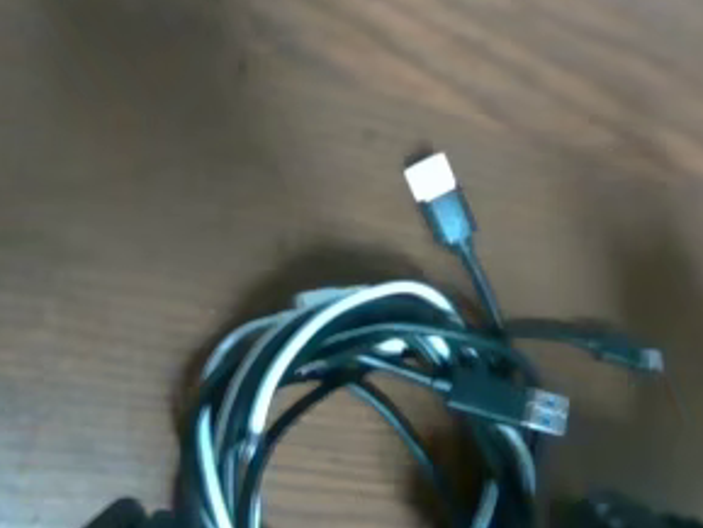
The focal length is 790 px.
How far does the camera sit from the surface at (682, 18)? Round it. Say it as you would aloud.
thirty-six centimetres
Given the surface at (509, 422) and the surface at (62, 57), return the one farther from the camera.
the surface at (509, 422)
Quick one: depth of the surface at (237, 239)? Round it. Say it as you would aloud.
twenty-five centimetres
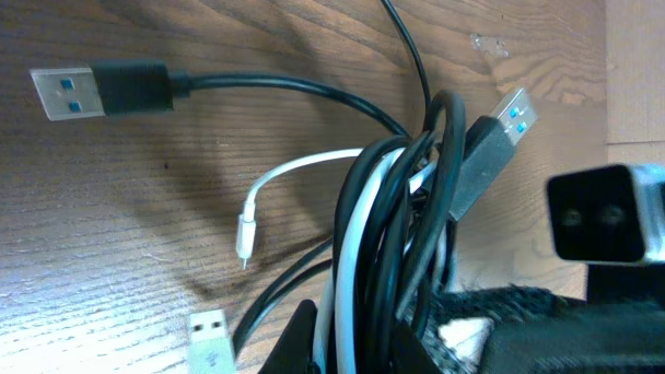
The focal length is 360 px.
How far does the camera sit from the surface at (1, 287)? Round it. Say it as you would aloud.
thirteen centimetres
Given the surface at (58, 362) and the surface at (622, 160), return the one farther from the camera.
the surface at (622, 160)
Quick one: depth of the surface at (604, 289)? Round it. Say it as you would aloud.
fifteen centimetres
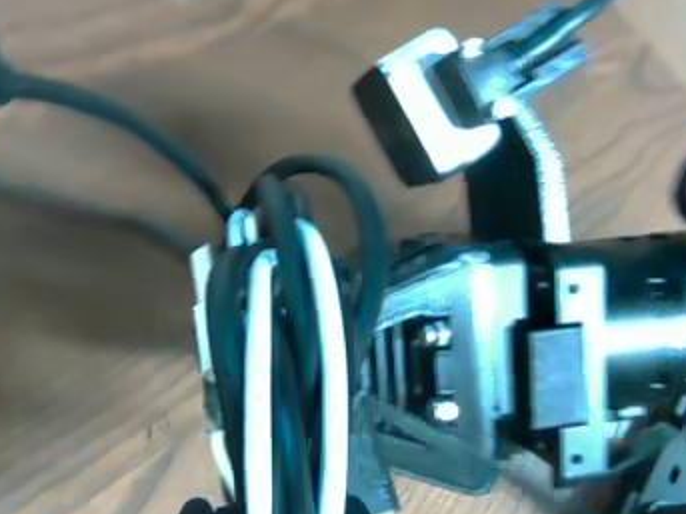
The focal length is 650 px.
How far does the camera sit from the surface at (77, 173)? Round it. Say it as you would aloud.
thirty-three centimetres
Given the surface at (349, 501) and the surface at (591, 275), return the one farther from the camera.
the surface at (591, 275)
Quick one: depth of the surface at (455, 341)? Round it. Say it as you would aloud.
sixteen centimetres
